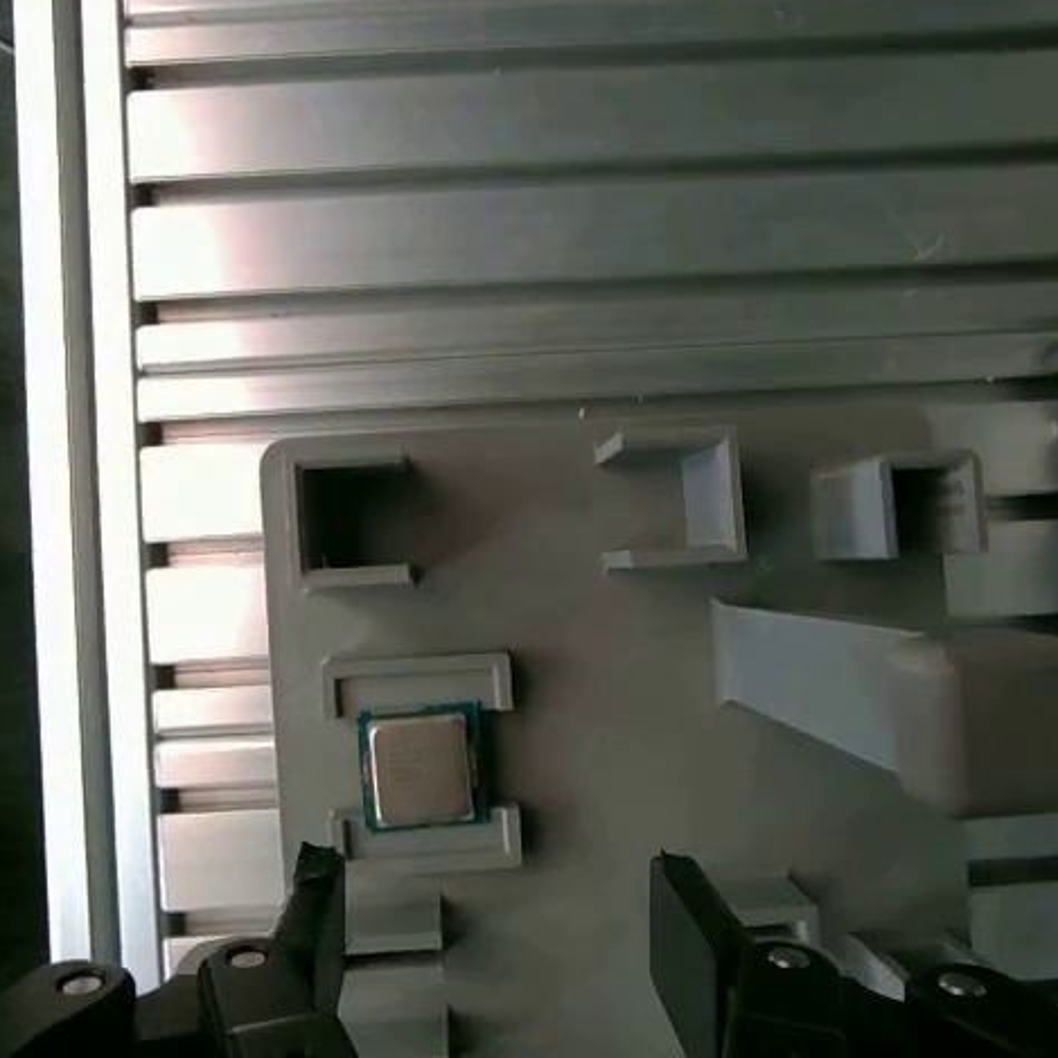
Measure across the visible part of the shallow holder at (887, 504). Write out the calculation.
Real size ≈ 4.7 cm
Opposite edges: (815, 511), (982, 499)
Size in the image = √((982 - 815)² + (511 - 499)²) = 167 px
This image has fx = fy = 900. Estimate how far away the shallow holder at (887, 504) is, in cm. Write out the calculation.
Depth = focal length · real size / size in the image = 900 · 4.7 / 167 = 25.3 cm
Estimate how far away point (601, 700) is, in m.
0.284
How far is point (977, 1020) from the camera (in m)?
0.093
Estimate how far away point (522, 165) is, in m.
0.297
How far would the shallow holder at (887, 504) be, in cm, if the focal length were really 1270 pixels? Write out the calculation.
Depth = focal length · real size / size in the image = 1270 · 4.7 / 167 = 35.7 cm
